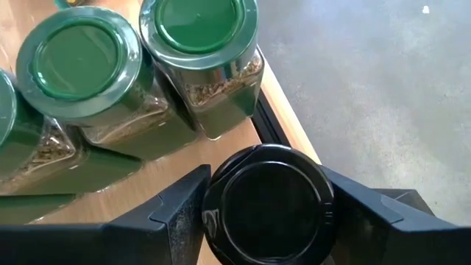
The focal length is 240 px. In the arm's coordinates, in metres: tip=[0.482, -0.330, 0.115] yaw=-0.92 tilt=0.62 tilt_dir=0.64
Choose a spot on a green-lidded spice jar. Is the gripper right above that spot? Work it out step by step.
Green-lidded spice jar: at (23, 209)
Spot straight below the gripper: (263, 175)
Offset right in the picture ≈ -0.134 m
Offset up in the picture ≈ -0.017 m
Picture right, in the arm's axes = (cos(yaw), sin(yaw)) = (cos(-0.92), sin(-0.92)) = (0.606, -0.796)
Picture up, in the arm's axes = (-sin(yaw), cos(yaw)) = (0.796, 0.606)
Move = offset right * picture right + offset up * picture up = -0.134 * (0.606, -0.796) + (-0.017) * (0.796, 0.606) = (-0.095, 0.096) m
New position = tip + move = (0.482, -0.330) + (-0.095, 0.096) = (0.387, -0.234) m
Distance to move = sqrt((-0.095)^2 + 0.096^2) = 0.135 m
Lined up (within 0.02 m)? 0.135 >= 0.02, so no
